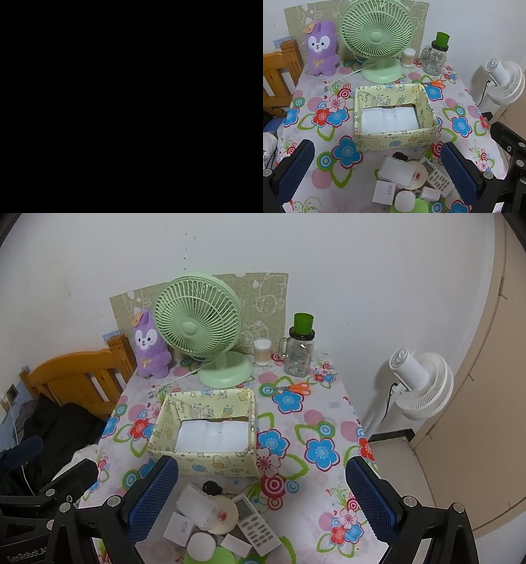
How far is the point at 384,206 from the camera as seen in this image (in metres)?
0.303

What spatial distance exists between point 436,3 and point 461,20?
0.166 meters

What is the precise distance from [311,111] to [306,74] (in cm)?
21.7

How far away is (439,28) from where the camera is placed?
2.010 ft

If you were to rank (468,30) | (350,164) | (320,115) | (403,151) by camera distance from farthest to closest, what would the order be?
(468,30)
(320,115)
(403,151)
(350,164)

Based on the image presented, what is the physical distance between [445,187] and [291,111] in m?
0.528

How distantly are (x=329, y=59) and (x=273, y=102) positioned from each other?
20.07 inches

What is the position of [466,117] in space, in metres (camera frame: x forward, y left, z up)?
(0.508, -0.265, -0.043)

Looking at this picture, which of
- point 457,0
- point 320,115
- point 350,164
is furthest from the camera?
point 457,0

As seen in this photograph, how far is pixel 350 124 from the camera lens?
436 millimetres

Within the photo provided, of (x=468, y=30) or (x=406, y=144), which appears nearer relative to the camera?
(x=406, y=144)

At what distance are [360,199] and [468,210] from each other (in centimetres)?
28.9

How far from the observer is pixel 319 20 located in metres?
0.470

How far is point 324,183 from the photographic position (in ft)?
1.031

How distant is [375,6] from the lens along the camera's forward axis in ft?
1.049

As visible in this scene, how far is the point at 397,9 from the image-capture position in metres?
0.332

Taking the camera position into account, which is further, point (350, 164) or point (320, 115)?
point (320, 115)

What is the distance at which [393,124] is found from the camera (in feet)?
1.478

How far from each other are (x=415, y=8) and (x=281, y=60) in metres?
0.624

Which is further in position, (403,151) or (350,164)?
(403,151)

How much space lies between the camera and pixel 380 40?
1.275 ft

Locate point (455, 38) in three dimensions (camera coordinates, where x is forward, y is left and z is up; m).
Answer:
(0.670, -0.324, 0.339)

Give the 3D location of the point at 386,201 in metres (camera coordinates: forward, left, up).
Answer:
(0.290, 0.013, -0.213)
